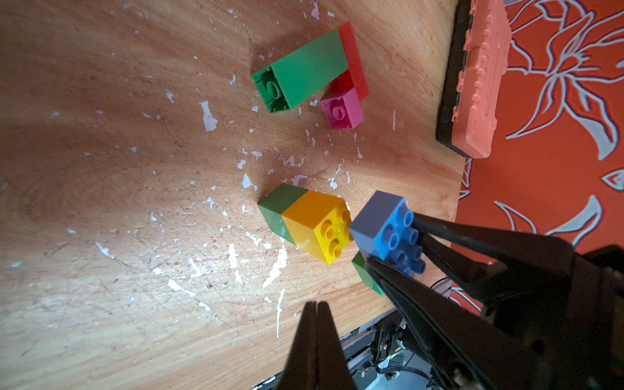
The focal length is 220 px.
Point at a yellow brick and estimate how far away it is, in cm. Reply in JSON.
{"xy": [317, 220], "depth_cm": 14.2}
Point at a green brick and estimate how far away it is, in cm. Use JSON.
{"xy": [300, 73], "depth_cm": 16.3}
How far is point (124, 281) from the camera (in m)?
0.136
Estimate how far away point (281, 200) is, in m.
0.178
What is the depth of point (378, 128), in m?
0.292
